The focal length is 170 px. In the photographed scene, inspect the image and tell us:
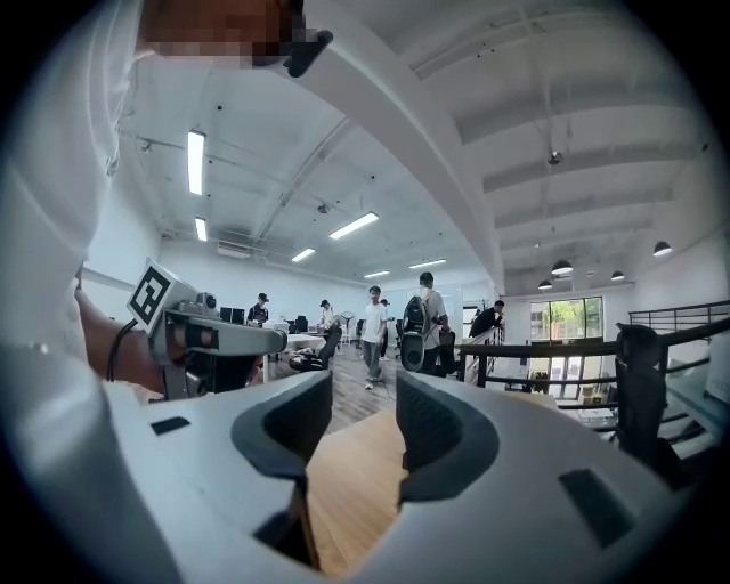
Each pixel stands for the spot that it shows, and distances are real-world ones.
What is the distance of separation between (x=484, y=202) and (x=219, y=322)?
445.3 centimetres

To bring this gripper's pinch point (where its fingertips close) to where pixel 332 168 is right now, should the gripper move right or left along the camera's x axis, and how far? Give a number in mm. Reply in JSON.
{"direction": "left", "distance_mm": 511}

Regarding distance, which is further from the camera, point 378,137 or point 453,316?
point 453,316

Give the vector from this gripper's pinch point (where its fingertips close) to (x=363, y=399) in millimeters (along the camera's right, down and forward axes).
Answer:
(4, 1570, 2137)

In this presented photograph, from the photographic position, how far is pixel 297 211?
12.046 ft

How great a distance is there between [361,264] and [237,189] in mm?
4685

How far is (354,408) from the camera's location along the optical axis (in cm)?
195.9

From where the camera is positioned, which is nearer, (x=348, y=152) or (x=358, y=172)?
(x=348, y=152)

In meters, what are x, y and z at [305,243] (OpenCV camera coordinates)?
(-1.881, -1.449, 5.286)

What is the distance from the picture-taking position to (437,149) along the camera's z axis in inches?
33.33

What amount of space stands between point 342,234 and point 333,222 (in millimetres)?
1241

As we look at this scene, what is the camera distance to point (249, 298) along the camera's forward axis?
15.481 ft

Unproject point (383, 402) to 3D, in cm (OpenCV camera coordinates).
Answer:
(29.3, 164.0, 220.3)

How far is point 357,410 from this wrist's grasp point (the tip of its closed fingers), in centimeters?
237.5

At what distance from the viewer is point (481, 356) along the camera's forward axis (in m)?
1.03

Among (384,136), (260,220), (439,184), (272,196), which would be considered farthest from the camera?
(260,220)

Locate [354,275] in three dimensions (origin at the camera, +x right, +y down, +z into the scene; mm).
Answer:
(-349, -484, 6380)

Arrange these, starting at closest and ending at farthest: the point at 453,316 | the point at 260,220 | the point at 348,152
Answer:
the point at 348,152
the point at 260,220
the point at 453,316

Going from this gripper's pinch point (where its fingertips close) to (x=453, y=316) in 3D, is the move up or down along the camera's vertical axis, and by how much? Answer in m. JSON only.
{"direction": "down", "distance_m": 0.846}

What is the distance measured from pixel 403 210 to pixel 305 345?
3.53m

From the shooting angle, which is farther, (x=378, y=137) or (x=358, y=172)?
(x=358, y=172)

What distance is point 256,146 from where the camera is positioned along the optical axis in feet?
5.81

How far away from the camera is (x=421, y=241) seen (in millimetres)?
5193

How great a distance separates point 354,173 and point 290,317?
475.4cm

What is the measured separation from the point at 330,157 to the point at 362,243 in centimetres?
322.1

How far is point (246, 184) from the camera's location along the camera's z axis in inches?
97.19

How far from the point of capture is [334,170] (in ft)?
8.44
